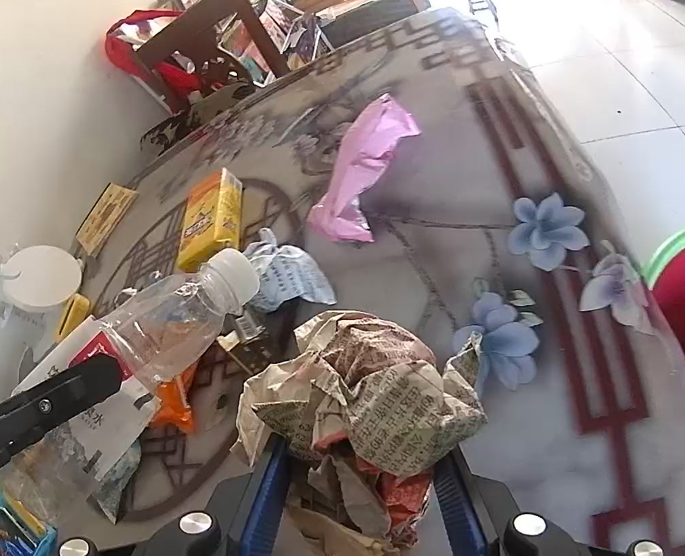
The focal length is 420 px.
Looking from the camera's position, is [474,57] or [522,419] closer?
[522,419]

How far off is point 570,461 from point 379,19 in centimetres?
221.2

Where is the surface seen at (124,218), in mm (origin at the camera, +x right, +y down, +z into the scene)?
(-408, -124, 706)

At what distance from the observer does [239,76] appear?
1.022 metres

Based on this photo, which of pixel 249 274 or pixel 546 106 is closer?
pixel 249 274

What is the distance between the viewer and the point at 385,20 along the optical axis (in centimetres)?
185.5

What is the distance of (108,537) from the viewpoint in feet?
1.035

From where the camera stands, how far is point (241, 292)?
213 millimetres

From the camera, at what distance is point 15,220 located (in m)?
0.709

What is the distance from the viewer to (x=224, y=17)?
0.890m

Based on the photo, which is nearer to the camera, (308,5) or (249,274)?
(249,274)

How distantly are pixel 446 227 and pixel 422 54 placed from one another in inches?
12.25

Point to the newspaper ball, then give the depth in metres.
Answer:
(359, 409), 0.094 metres

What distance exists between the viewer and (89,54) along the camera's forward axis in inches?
37.93

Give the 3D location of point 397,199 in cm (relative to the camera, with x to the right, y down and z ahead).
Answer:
(4.6, -6.8, 34.8)

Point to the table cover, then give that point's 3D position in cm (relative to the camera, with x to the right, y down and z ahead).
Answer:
[562,429], at (11.8, 7.8, 19.0)

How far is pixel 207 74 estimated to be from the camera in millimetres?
1038

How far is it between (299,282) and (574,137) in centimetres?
26.3

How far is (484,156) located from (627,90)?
4.940 feet
